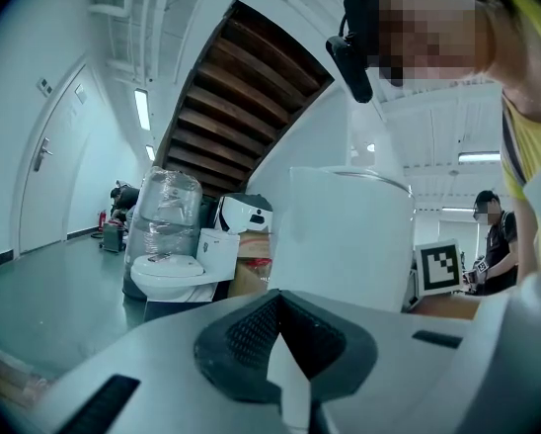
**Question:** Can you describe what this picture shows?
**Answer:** It is a wide-angle view of an indoor workspace with pale walls, a toilet, wrapped goods, a large white rounded object, and people nearby.

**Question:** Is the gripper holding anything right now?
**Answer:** No, the gripper doesn't appear to be holding anything.

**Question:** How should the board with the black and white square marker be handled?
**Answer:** Hold it by the edges, keeping the pattern uncovered.

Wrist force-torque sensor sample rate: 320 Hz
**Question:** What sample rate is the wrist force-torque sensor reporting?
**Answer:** The wrist force-torque sensor is reporting a sample rate of 320 Hz.

**Question:** How far into the scene is the wooden staircase at <236, 110>, counting from the camera? (in m) A rough figure will do.
**Answer:** 1.5 m.

